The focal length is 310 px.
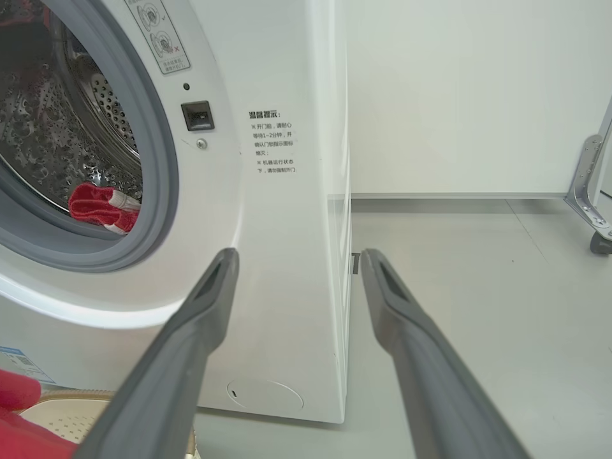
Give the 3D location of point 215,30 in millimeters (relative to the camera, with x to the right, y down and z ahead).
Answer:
(-51, -112, 171)

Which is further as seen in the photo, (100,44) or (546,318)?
(546,318)

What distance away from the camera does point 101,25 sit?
18.9cm

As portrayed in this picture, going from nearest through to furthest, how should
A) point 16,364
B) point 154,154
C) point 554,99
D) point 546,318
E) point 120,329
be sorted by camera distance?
point 154,154 → point 120,329 → point 16,364 → point 546,318 → point 554,99

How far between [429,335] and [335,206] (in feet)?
0.679

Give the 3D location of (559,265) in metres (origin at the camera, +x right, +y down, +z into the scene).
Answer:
(0.534, 0.076, 0.681)

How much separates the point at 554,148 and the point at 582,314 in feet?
1.226

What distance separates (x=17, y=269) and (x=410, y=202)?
0.894m

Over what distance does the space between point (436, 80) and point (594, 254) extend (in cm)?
51.2

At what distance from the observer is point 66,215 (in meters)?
0.383

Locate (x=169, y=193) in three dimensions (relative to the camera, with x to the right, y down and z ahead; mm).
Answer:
(-115, -30, 257)

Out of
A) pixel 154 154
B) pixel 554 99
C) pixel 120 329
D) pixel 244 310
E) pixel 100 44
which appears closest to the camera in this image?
pixel 100 44

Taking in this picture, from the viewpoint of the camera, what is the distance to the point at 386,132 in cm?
76.2

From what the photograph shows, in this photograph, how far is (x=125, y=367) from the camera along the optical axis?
16.15 inches

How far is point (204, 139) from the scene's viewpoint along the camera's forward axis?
22.7 cm

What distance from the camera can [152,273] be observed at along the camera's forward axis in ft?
1.052

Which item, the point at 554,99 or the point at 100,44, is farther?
the point at 554,99

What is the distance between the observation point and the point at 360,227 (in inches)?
33.78

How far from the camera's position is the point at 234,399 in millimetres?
420

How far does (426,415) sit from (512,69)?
0.792m

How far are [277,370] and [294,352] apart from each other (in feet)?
0.144

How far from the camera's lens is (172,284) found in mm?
325

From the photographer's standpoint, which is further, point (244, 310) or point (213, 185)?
point (244, 310)
